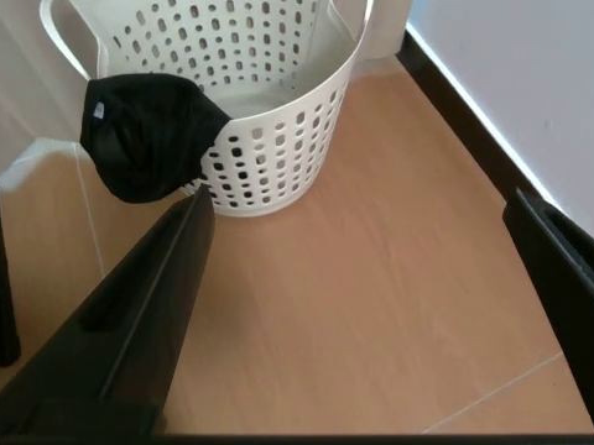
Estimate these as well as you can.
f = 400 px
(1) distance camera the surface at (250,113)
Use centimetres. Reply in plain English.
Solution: The estimated depth of the surface at (250,113) from the camera is 96.8 centimetres.
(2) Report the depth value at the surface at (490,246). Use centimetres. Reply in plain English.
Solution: The surface at (490,246) lies at roughly 80.7 centimetres from the camera.
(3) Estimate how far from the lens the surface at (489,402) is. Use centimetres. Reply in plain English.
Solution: The camera sees the surface at (489,402) at a depth of 66.8 centimetres.
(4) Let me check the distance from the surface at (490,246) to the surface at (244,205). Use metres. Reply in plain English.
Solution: The distance from the surface at (490,246) to the surface at (244,205) is 0.507 metres.
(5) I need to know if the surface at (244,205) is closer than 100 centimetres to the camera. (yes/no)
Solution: yes
